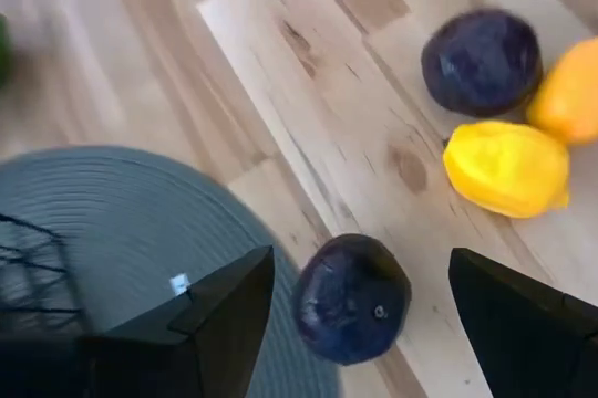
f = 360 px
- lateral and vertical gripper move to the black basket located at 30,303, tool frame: 21.6 centimeters left / 9.0 centimeters down
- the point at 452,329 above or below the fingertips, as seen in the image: Below
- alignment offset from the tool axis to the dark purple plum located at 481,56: 6.7 centimeters right / 6.3 centimeters up
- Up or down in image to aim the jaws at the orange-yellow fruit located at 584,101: Up
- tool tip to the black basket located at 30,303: 25.6 centimeters
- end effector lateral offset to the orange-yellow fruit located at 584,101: 12.1 centimeters right
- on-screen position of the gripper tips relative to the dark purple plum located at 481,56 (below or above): Below
